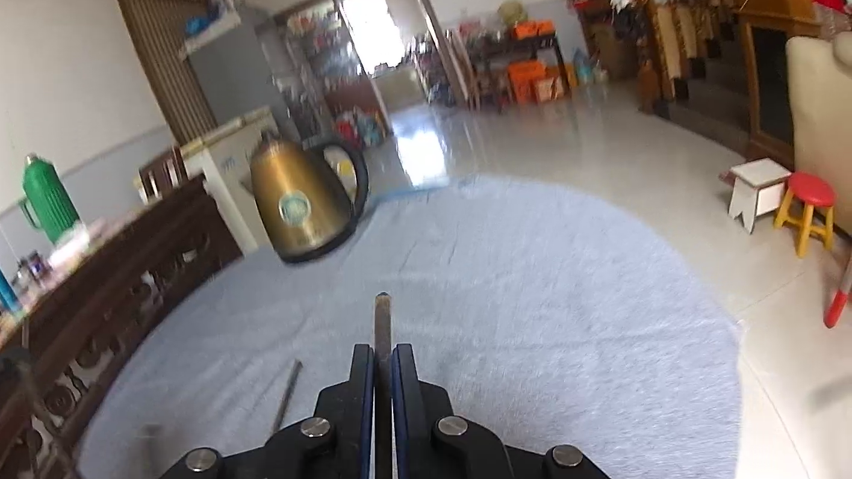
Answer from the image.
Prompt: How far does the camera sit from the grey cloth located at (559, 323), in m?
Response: Approximately 0.32 meters.

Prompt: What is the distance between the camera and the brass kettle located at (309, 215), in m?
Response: About 0.60 meters from the camera.

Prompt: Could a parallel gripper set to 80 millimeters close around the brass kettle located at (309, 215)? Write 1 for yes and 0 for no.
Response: 0

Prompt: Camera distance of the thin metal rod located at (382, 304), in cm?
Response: About 14 centimeters.

